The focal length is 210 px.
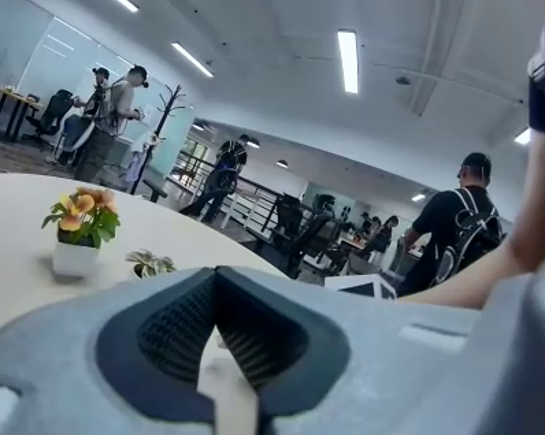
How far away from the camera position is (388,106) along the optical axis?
3.630m

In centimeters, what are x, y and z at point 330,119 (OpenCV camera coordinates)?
(128.9, -195.4, 404.6)

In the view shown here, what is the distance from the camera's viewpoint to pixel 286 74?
4140mm

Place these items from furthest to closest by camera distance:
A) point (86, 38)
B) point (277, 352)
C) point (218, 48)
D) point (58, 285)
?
1. point (218, 48)
2. point (86, 38)
3. point (58, 285)
4. point (277, 352)

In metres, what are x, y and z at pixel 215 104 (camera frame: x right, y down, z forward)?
(-1.449, -3.053, 4.884)

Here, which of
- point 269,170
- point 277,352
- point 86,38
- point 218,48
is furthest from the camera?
point 269,170

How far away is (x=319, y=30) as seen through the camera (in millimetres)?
2541

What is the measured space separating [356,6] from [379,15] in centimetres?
33.7

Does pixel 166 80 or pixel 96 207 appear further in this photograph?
pixel 166 80

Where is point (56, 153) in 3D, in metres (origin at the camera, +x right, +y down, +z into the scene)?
(-3.784, -0.932, 2.282)

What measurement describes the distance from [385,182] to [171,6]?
18.908 ft

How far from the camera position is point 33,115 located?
1.656 m

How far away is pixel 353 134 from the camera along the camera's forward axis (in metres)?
3.934

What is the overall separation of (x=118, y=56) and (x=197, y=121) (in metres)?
2.750

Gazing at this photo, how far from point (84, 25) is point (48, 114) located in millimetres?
1962

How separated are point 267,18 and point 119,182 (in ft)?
11.711

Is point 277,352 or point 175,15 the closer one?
point 277,352

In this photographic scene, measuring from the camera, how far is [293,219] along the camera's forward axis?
10.052ft

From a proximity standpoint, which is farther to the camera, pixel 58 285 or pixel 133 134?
pixel 133 134

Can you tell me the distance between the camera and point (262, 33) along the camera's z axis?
294.4 centimetres

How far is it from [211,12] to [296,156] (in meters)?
3.766

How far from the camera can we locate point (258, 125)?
4574 millimetres

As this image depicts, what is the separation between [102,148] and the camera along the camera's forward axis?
162.1cm
